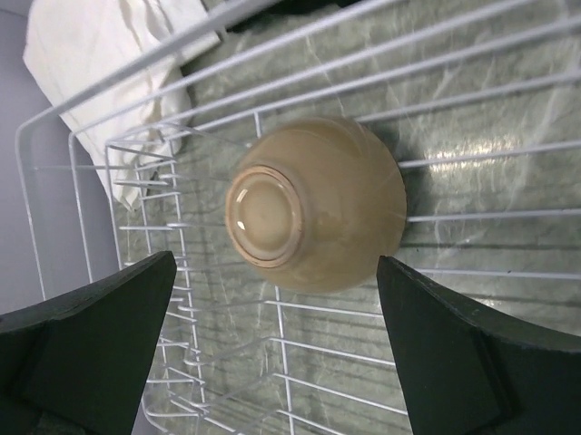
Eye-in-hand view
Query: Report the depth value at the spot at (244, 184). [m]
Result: 0.188
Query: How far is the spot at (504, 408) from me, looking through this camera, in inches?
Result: 2.5
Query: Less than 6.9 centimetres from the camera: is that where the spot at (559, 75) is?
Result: No.
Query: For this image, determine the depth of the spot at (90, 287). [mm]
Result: 102
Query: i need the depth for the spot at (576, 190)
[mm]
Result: 171
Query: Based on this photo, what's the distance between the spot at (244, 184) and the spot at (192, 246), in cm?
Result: 19.2
